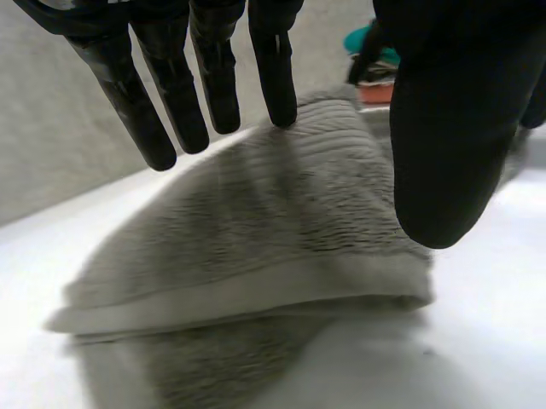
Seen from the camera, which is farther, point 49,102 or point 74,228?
point 49,102

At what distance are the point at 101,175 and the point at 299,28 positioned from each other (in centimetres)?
59.1

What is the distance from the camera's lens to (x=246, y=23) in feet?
2.501

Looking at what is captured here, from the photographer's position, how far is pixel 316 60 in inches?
35.00

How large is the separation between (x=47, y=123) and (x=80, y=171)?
99mm

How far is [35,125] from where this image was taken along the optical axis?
0.591m

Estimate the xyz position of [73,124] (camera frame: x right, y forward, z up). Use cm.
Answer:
(-37.5, 62.2, 15.5)

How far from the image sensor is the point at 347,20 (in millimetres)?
919

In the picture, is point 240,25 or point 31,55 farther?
point 240,25

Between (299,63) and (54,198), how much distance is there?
0.641 m

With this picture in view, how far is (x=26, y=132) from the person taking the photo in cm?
58.7

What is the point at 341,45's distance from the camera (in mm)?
924

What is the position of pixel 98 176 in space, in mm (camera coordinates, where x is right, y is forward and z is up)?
(-348, 662, 61)

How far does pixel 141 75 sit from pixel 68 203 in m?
0.286

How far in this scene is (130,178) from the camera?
66.0 centimetres

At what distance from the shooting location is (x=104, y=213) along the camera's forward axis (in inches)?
17.71

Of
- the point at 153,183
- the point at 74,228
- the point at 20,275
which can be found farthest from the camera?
the point at 153,183
